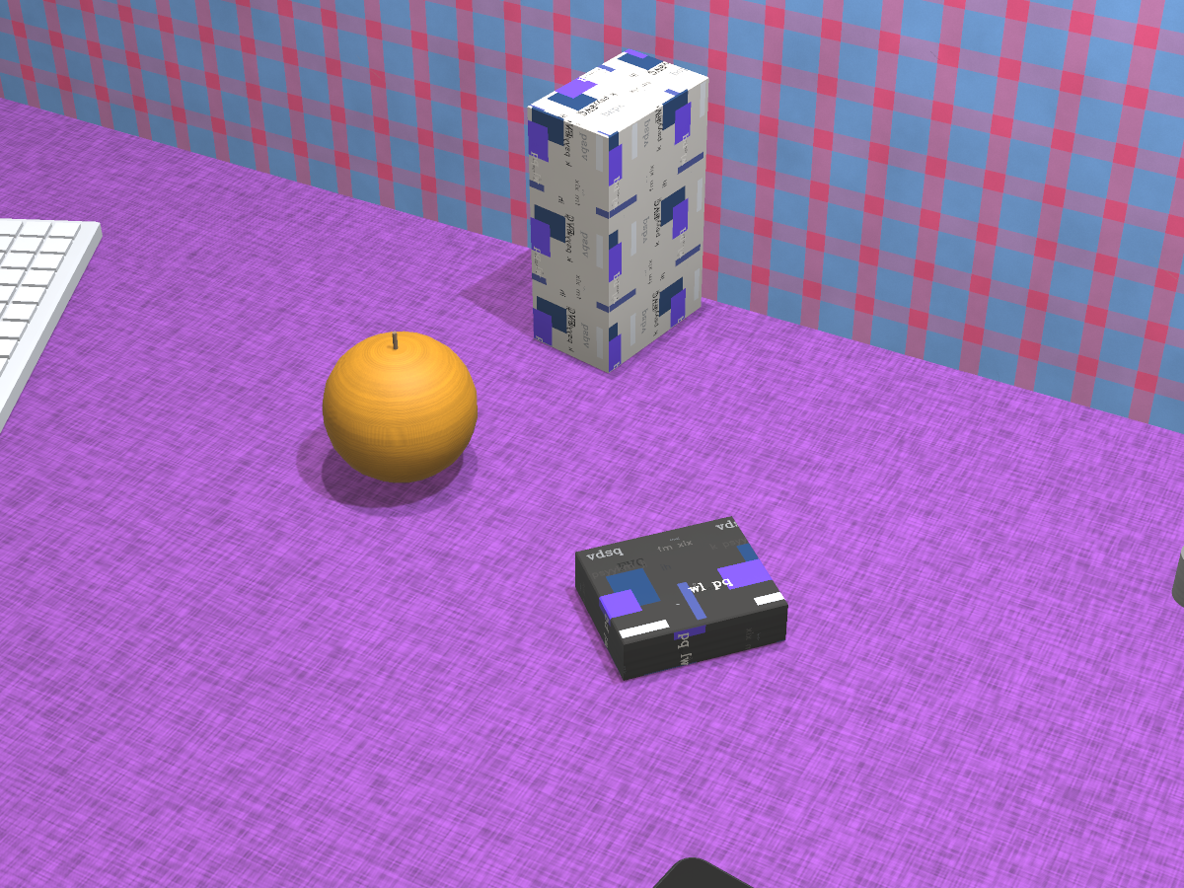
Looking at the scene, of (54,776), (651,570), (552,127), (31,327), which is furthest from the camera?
(31,327)

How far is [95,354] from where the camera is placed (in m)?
1.183

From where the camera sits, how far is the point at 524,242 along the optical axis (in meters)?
1.504

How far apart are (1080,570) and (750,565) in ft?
0.583

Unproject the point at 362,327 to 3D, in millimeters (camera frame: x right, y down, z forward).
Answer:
(-140, -71, 1205)

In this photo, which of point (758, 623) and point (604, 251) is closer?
point (758, 623)

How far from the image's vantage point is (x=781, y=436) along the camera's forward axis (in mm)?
1115

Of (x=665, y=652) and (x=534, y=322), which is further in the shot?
(x=534, y=322)

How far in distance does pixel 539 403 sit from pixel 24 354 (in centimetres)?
30.5

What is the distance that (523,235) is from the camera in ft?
4.922

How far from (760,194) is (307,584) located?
507 millimetres

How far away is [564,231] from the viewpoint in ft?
3.700

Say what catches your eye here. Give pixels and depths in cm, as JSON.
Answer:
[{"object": "box", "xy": [617, 206], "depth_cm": 110.1}]

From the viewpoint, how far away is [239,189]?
133.7cm

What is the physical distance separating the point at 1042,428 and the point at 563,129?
0.319 metres

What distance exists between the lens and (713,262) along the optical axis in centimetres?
142.6

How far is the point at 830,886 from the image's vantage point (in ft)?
2.816

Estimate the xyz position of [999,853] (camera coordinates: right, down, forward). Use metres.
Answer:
(0.180, 0.181, 0.872)
